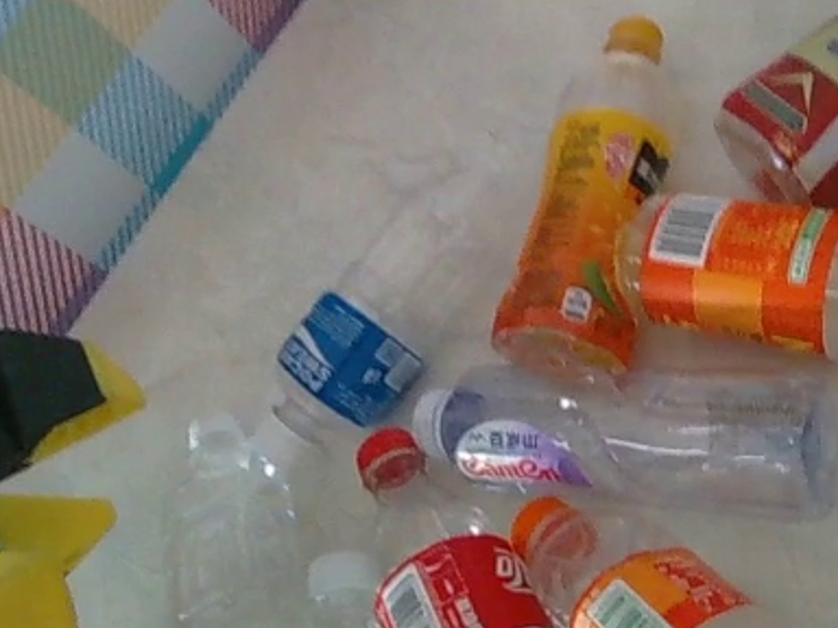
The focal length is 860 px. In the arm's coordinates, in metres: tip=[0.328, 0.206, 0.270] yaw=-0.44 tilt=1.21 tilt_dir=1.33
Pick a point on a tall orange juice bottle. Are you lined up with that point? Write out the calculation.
Tall orange juice bottle: pixel (564, 325)
Where the gripper would land if lowered vertically: below the image
Gap right in the image ≈ -0.068 m
Gap up in the image ≈ 0.182 m
Image right, in the arm's axes = (cos(yaw), sin(yaw)) = (cos(-0.44), sin(-0.44)) = (0.905, -0.426)
Image up, in the arm's axes = (-sin(yaw), cos(yaw)) = (0.426, 0.905)
Move = gap right · image right + gap up · image up = -0.068 · (0.905, -0.426) + 0.182 · (0.426, 0.905) = (0.016, 0.194) m
Target = tip + move = (0.328, 0.206) + (0.016, 0.194) = (0.344, 0.400) m
Length of the move = √(0.016² + 0.194²) = 0.195 m
Lined up (within 0.02 m)? 0.195 ≥ 0.02, so no
